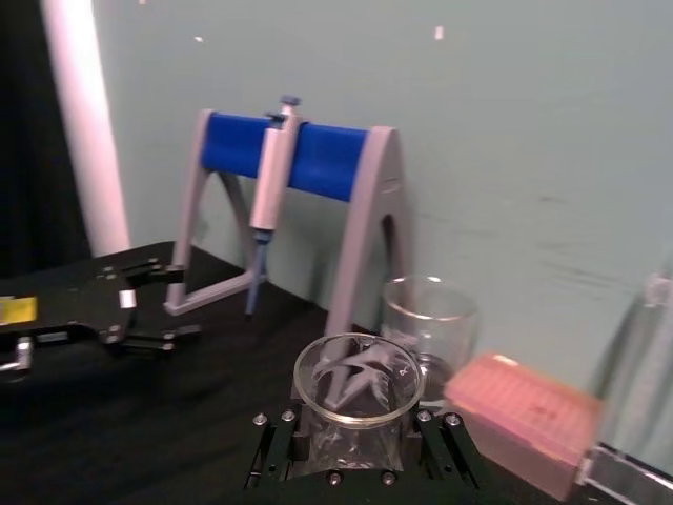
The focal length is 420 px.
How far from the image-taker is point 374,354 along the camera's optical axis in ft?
0.534

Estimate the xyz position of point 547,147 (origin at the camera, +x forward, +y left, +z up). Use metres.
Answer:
(0.359, -0.186, 0.092)

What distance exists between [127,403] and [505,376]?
370 millimetres

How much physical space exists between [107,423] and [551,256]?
44.0cm

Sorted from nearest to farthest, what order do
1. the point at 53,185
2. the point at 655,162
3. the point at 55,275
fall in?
the point at 655,162, the point at 55,275, the point at 53,185

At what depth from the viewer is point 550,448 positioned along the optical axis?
32.4cm

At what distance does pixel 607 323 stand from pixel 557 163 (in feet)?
0.484

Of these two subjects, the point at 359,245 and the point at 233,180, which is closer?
the point at 359,245

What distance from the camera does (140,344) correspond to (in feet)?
1.089

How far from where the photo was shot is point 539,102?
0.353 m

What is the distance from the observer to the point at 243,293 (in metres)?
0.640

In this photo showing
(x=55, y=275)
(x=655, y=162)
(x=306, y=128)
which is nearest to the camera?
(x=655, y=162)

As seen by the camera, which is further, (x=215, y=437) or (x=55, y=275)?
(x=55, y=275)

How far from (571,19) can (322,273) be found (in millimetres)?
403

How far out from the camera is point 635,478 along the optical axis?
34.9 centimetres

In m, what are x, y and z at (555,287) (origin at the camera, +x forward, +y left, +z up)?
(0.383, -0.207, -0.033)

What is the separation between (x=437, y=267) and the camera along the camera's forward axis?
1.522ft

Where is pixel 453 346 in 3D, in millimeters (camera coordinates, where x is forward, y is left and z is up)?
(388, -112, -88)

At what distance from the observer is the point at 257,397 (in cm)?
42.7

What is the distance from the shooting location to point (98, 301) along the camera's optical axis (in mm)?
342

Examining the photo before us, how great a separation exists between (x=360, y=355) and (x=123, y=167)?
0.979 metres

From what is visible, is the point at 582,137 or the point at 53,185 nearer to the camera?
the point at 582,137

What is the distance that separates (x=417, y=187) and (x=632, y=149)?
19.6 centimetres
